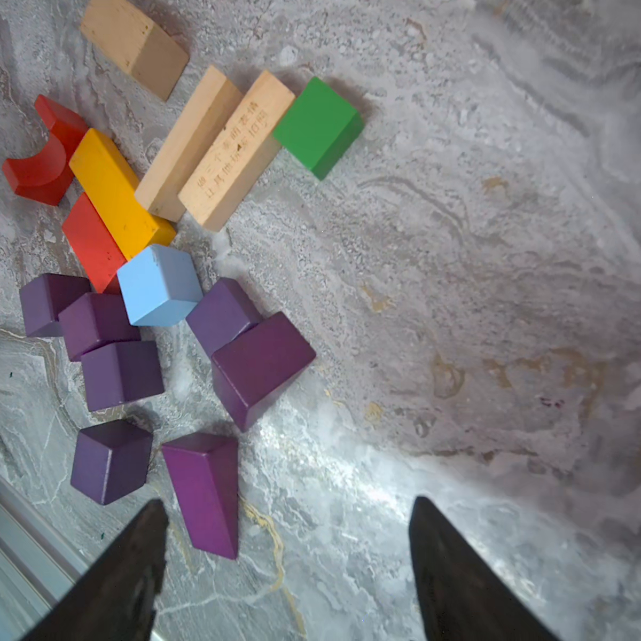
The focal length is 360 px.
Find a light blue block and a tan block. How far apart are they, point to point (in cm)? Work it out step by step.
Light blue block: pixel (162, 292), depth ~ 17.9 cm
Tan block: pixel (244, 150), depth ~ 17.9 cm
Difference in the image plane ~ 7.7 cm
Depth difference = 17.9 - 17.9 = 0.0 cm
Total distance = sqrt(difference in the image plane**2 + depth difference**2) = sqrt(7.7**2 + 0.0**2) = 7.7 cm
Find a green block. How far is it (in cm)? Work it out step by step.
Pixel: (319, 127)
Edges: (291, 106), (345, 150)
Span in pixels = sqrt((345 - 291)**2 + (150 - 106)**2) = 70 px
Physical span ~ 3.2 cm
Distance from the camera = focal length * physical span / span in pixels = 360 * 3.2 / 70 = 16.5 cm
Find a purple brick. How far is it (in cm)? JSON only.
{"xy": [201, 457], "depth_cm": 17.1}
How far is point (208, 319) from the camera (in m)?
0.185
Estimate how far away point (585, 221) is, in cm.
13.1
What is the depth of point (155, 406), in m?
0.219
